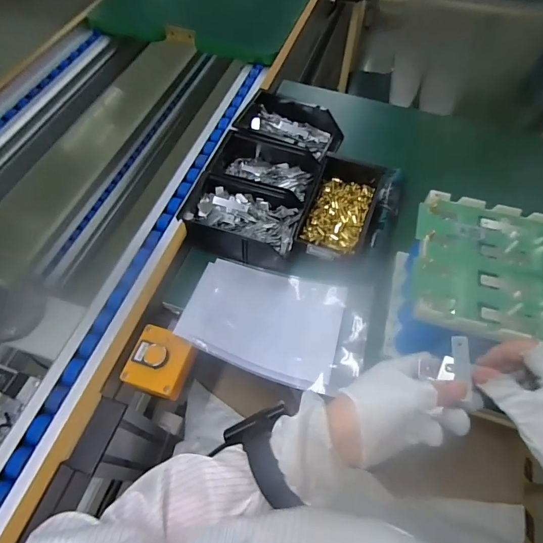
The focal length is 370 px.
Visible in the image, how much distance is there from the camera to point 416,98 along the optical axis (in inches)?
61.97

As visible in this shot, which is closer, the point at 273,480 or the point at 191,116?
the point at 273,480

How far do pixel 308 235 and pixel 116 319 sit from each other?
1.006ft

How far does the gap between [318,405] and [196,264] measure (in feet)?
1.172

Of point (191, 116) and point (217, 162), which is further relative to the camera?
point (191, 116)

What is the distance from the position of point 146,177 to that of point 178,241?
2.464 feet

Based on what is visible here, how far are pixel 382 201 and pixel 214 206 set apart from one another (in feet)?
0.918

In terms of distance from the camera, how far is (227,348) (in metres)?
0.494

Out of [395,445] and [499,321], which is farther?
[499,321]

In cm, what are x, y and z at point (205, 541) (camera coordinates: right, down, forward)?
(-4.5, 18.4, 25.2)

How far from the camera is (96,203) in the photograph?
41.83 inches

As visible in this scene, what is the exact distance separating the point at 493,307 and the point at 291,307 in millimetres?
262

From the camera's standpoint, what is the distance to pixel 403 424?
12.56 inches

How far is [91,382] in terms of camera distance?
1.515ft

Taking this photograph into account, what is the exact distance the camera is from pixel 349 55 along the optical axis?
129.1cm

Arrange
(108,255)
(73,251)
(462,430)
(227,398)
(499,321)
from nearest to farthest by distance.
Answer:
(462,430) → (499,321) → (227,398) → (73,251) → (108,255)

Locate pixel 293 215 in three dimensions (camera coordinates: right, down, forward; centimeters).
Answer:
(3.6, -9.0, 59.0)

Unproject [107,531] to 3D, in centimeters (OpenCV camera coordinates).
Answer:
(-12.1, 19.1, 27.3)

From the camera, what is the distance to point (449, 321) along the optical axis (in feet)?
1.257

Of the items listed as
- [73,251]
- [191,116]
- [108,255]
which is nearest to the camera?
[73,251]

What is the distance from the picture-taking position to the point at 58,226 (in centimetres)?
100.4

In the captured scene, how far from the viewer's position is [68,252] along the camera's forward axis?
1008 millimetres

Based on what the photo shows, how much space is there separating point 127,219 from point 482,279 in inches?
41.51
